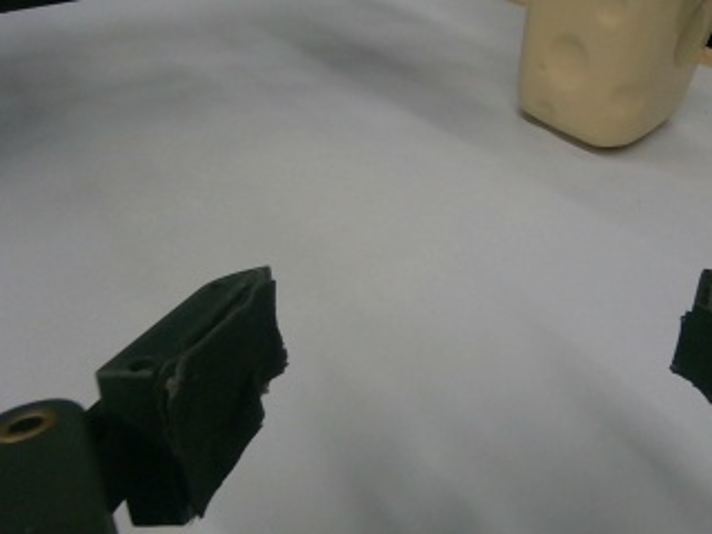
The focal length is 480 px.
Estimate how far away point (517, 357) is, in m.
0.18
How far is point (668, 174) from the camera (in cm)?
26.8
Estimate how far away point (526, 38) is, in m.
0.28
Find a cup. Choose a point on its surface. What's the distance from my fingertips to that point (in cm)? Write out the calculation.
Where the fingertips would meet: at (468, 303), depth ≈ 11.2 cm
Cup: at (610, 67), depth ≈ 24.4 cm
Forward = object depth − fingertip depth = 24.4 − 11.2 = 13.2 cm
Right of the fingertips ≈ 8.3 cm
Down from the fingertips ≈ -11.0 cm
Total distance = √(forward² + right² + down²) = √(13.2² + 8.3² + (-11.0)²) = 19.1 cm
